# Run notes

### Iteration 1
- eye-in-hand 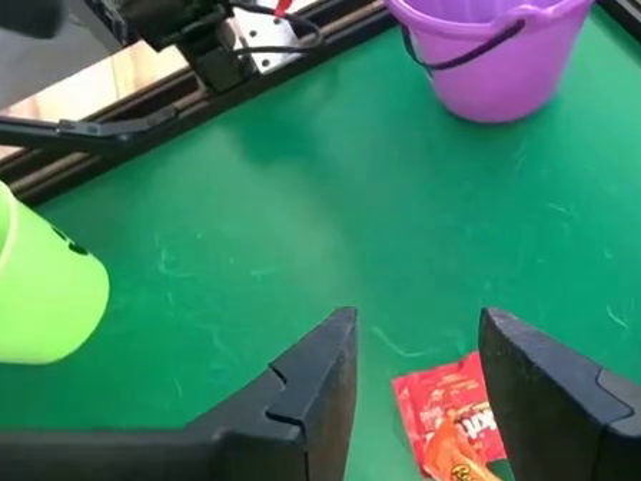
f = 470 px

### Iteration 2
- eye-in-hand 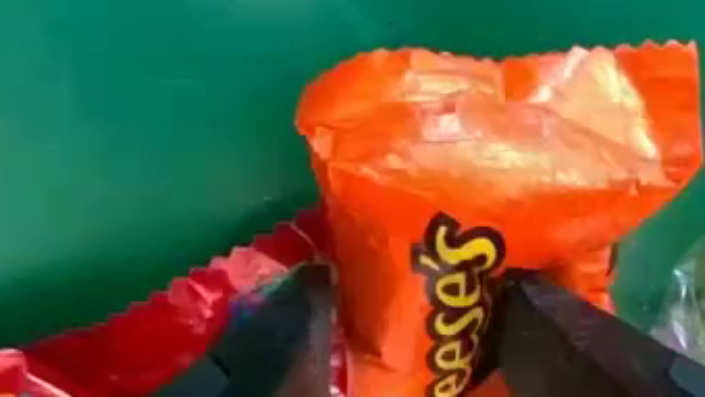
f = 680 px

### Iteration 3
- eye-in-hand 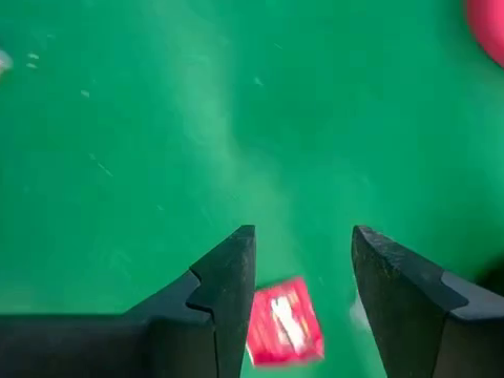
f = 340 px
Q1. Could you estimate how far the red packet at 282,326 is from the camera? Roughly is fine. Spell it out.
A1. thirty-one centimetres

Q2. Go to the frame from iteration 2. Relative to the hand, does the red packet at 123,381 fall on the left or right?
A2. left

